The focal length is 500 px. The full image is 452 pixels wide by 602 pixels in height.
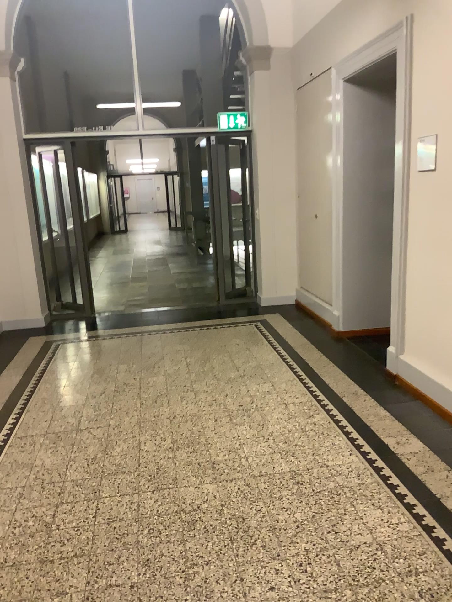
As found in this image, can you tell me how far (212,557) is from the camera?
2068 millimetres

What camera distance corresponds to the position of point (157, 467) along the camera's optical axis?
2.74 metres

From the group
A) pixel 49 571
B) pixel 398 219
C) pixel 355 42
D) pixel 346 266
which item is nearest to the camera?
pixel 49 571

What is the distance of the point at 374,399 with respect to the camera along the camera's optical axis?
343cm

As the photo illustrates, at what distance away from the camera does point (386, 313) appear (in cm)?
494

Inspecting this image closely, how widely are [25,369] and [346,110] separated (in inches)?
142

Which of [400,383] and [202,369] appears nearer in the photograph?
[400,383]

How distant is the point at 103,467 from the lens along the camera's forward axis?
2.77 metres

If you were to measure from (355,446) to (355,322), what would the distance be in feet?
7.14

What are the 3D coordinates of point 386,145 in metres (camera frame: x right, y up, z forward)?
(1.49, 1.38, 4.63)

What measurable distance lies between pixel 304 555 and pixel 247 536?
0.85ft

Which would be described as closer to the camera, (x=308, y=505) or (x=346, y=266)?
(x=308, y=505)

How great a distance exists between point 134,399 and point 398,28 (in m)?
3.17

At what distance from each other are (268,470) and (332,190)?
2861 mm

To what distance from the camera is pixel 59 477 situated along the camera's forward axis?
2.70m

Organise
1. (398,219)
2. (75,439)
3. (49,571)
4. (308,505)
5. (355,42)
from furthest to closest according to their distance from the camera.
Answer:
1. (355,42)
2. (398,219)
3. (75,439)
4. (308,505)
5. (49,571)

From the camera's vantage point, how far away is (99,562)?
2072 mm

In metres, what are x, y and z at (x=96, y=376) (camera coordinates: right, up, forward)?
(-1.06, -0.68, 4.14)

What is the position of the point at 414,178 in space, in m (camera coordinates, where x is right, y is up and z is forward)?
(1.23, 0.75, 3.26)

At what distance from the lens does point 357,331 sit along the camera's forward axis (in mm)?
4871

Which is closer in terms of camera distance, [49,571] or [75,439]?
[49,571]

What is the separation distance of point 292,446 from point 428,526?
0.89 metres

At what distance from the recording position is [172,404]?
355 cm
